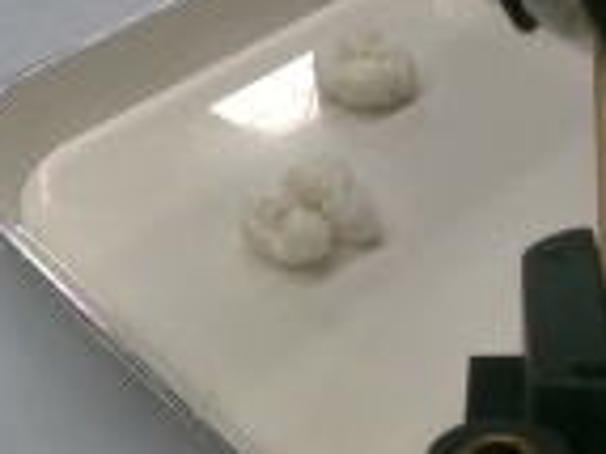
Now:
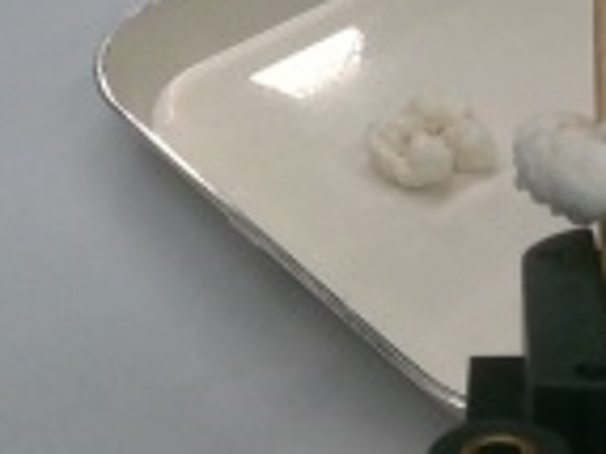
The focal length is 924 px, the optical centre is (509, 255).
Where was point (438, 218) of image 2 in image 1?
[317, 297]
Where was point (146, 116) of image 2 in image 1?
[9, 206]
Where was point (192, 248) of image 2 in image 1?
[51, 346]
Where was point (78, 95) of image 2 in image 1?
out of view
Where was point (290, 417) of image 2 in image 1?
out of view
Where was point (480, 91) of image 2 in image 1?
[370, 154]
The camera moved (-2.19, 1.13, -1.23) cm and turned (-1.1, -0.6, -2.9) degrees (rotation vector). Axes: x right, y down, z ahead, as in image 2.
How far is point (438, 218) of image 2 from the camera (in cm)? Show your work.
Match in image 1: (317, 297)
Lens distortion: small
With the camera's turn undone = (317, 297) rotated by (1.1, 0.6, 2.9) degrees = (326, 270)
Shift in x = 326 - 438 = -112 px
Pixels from centre = 326 - 509 = -183 px
Depth = (focal length · move right - pixels from centre · move ahead) / shift = (924 · (-2.19) - (-183) · (-1.23)) / (-112) = (-2023.56 - 225.09) / (-112) = -2248.65 / (-112) = 20.1 cm
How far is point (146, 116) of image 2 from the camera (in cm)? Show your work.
Match in image 1: (9, 206)
Lens distortion: small
With the camera's turn undone = (9, 206) rotated by (1.1, 0.6, 2.9) degrees = (24, 164)
Shift in x = 24 - 146 = -122 px
Pixels from centre = 24 - 509 = -485 px
Depth = (focal length · move right - pixels from centre · move ahead) / shift = (924 · (-2.19) - (-485) · (-1.23)) / (-122) = (-2023.56 - 596.55) / (-122) = -2620.11 / (-122) = 21.5 cm
